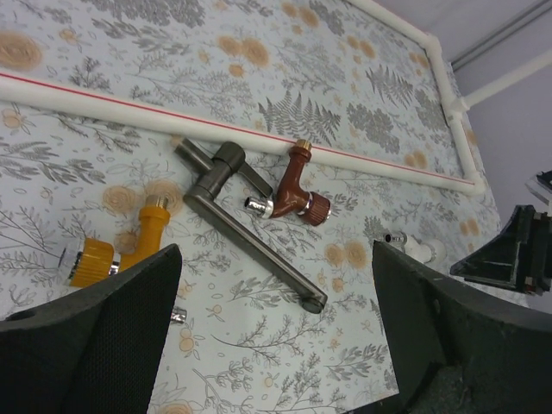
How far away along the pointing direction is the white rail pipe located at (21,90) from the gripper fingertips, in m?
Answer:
That'd be 0.175 meters.
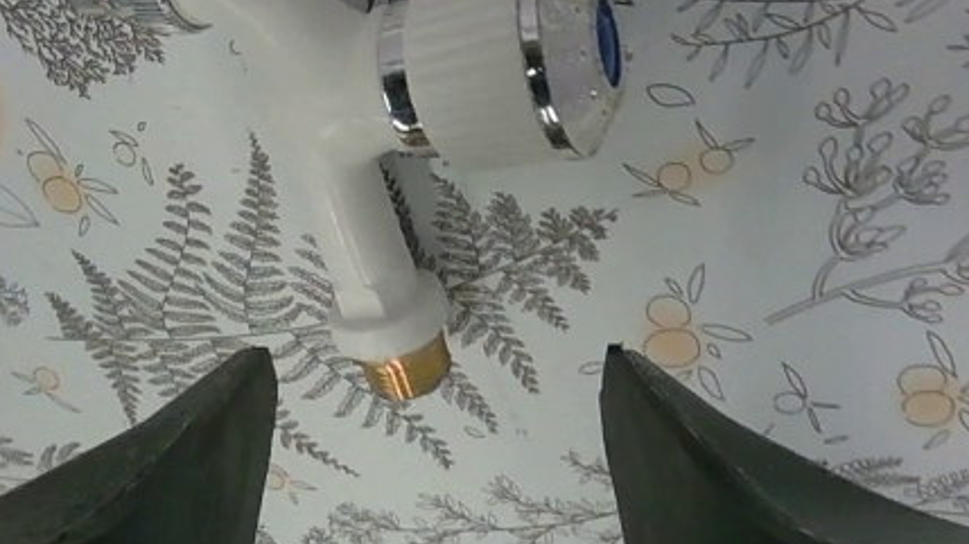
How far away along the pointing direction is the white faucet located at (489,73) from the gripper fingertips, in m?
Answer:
That'd be 0.034 meters.
